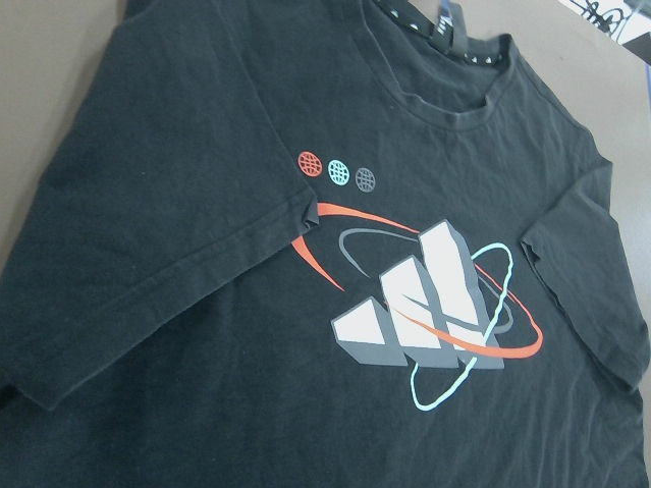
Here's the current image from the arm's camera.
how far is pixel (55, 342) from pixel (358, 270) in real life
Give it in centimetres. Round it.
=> 18
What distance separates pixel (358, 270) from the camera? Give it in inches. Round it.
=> 13
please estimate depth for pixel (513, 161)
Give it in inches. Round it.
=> 17
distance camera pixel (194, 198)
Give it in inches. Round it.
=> 10
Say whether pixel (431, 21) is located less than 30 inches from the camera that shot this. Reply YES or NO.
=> YES
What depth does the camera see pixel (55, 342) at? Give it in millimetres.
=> 202
